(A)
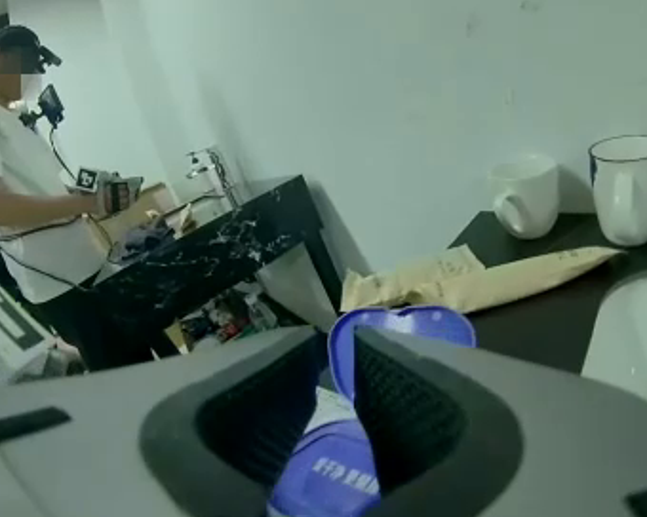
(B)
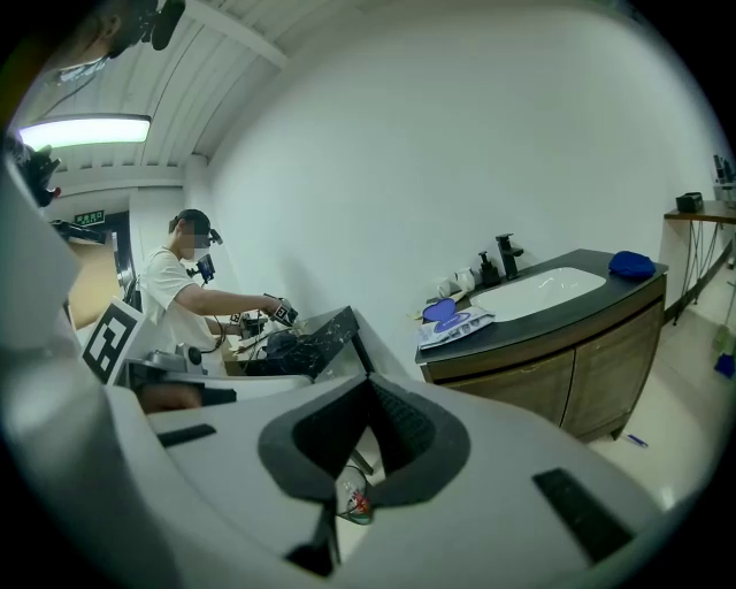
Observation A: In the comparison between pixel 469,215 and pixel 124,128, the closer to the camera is pixel 469,215.
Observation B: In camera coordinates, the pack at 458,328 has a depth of 41.1 cm.
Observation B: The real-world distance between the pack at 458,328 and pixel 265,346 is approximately 72.8 cm.
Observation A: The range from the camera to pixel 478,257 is 31.5 cm.
